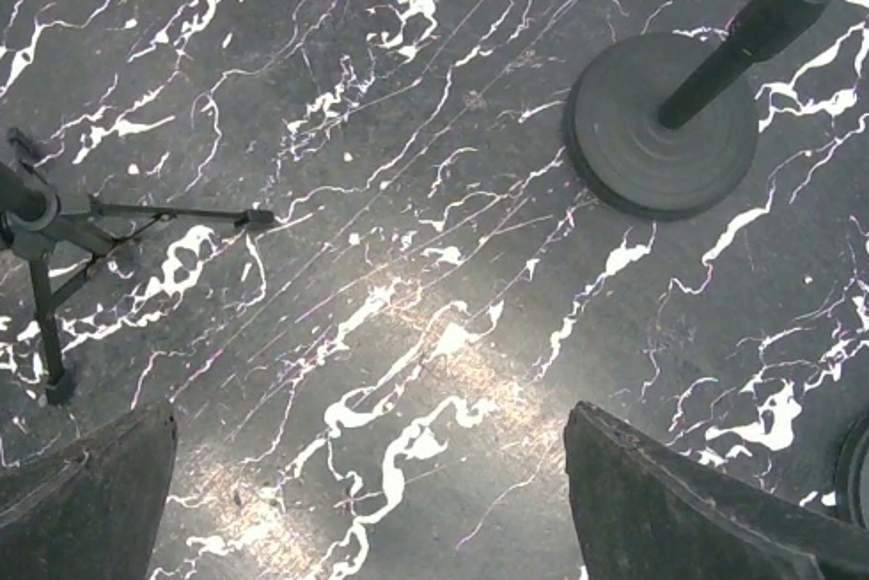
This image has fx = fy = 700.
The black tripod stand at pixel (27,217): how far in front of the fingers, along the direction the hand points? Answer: ~6.1 inches
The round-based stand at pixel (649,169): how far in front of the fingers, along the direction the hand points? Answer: ~9.4 inches
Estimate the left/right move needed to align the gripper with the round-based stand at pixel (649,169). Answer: 6.2 inches right
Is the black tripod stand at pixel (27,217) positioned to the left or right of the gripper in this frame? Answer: Left
